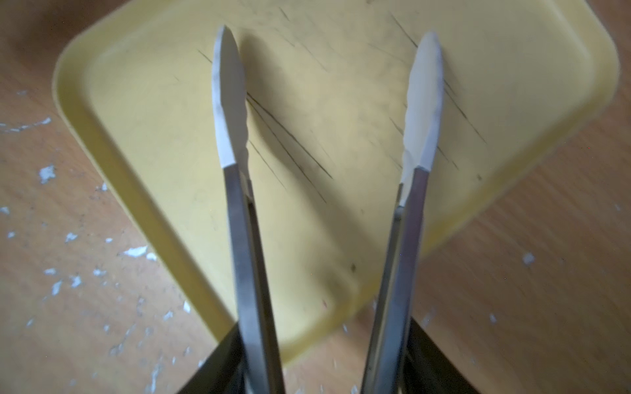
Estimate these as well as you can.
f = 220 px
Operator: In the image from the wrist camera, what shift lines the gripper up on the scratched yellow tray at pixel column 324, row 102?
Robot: 0.2 cm right and 7.4 cm up.
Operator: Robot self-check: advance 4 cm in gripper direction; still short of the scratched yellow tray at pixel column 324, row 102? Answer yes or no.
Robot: Yes.
